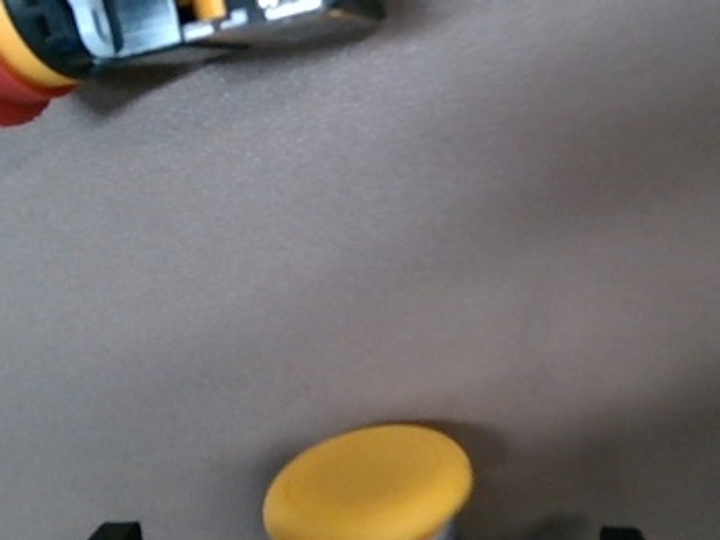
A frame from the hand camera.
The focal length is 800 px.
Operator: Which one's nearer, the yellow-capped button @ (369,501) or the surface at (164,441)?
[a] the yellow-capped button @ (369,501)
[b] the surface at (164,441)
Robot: [a]
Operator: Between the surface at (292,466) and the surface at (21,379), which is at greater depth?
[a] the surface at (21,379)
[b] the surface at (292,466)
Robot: [a]
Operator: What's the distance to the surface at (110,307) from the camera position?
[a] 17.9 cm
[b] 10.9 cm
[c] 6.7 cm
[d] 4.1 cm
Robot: [a]
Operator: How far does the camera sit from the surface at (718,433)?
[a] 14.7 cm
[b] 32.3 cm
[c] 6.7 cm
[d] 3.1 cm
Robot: [a]
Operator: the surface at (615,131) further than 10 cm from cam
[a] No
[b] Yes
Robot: [b]
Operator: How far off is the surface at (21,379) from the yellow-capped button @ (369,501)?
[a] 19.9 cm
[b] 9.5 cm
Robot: [b]
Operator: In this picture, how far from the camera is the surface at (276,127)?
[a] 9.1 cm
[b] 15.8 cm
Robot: [b]
